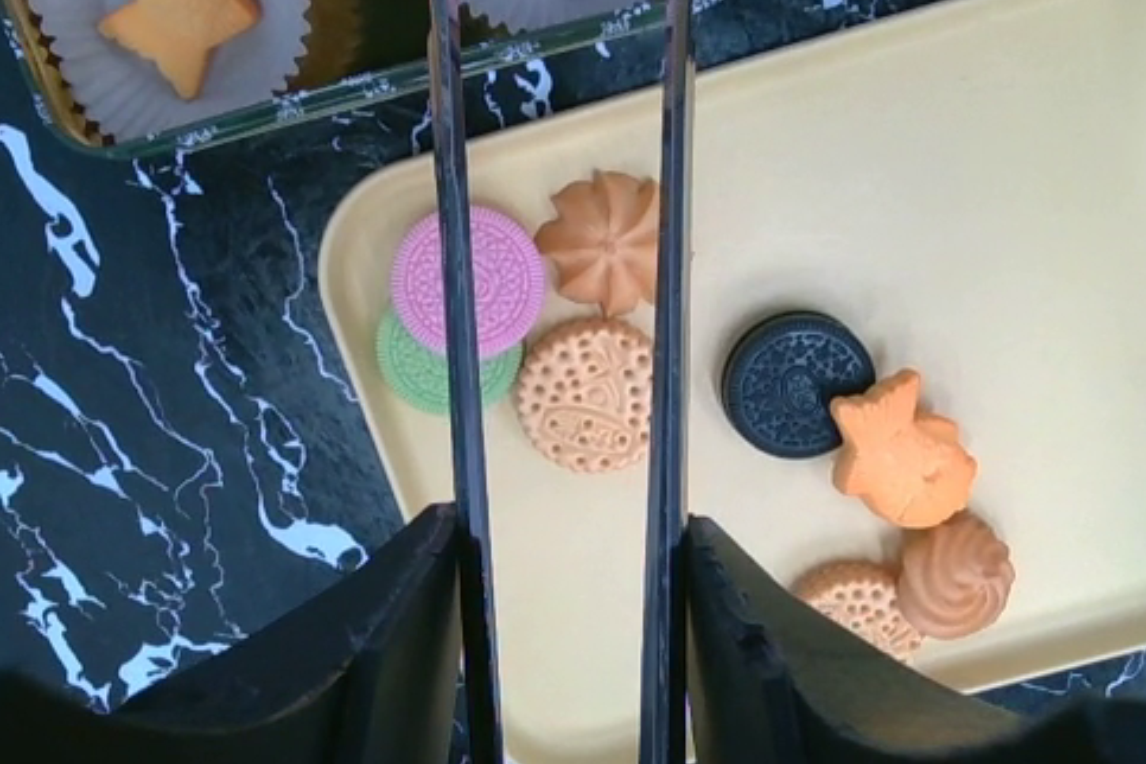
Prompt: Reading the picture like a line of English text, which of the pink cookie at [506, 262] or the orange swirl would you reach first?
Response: the pink cookie

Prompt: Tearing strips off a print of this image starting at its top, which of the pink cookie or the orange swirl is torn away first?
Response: the pink cookie

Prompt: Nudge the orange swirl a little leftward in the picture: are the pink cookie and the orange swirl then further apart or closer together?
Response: closer together

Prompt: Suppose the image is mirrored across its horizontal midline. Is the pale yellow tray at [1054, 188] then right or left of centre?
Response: right

